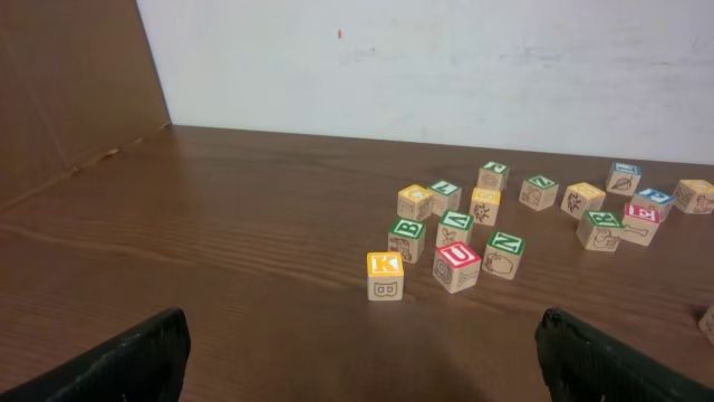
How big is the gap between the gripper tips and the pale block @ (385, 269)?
Approx. 21.3 centimeters
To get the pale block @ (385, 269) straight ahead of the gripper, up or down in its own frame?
Down
